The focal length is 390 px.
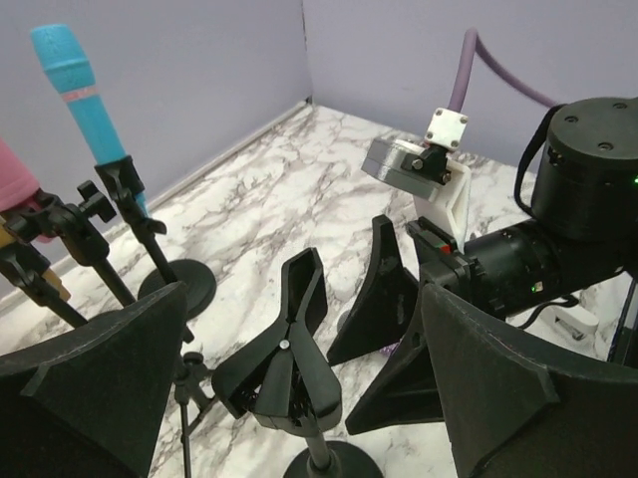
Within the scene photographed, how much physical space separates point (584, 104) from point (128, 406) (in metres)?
0.255

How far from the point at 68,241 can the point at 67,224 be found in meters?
0.014

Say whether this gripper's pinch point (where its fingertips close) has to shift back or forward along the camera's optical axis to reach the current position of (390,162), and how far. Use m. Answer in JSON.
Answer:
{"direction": "forward", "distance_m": 0.069}

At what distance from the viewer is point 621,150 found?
18.5cm

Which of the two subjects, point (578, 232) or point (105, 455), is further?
point (578, 232)

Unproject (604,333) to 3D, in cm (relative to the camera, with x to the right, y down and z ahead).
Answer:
(35.5, 11.2, 48.5)

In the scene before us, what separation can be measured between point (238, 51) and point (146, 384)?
77.8 cm

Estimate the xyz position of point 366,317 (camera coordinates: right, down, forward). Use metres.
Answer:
(0.034, 0.056, 0.299)

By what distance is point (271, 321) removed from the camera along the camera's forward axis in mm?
532

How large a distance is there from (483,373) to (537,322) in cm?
48.0

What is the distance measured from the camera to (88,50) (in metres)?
0.553

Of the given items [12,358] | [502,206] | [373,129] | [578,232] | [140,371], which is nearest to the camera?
[12,358]

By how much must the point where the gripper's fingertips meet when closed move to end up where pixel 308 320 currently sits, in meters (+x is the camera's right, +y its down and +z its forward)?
(0.001, 0.014, 0.021)

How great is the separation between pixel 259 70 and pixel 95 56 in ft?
1.108

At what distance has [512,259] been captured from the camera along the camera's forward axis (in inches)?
9.45

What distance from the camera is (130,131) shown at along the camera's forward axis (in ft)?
2.139

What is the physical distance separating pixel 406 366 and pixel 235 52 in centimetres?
72.6

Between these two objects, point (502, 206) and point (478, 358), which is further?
point (502, 206)

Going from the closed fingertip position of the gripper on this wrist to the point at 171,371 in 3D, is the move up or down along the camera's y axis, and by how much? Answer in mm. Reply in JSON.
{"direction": "down", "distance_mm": 25}

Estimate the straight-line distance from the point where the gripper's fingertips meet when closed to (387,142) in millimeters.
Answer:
119

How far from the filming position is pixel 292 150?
81.1 cm

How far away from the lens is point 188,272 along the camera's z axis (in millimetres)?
579

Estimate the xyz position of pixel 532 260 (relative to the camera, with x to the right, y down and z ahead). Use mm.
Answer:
(129, 10, 239)

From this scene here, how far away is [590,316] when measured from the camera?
45.6cm

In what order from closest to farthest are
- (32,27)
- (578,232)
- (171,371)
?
(171,371), (578,232), (32,27)

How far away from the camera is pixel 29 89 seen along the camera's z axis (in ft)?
1.696

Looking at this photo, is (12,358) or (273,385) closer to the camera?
(12,358)
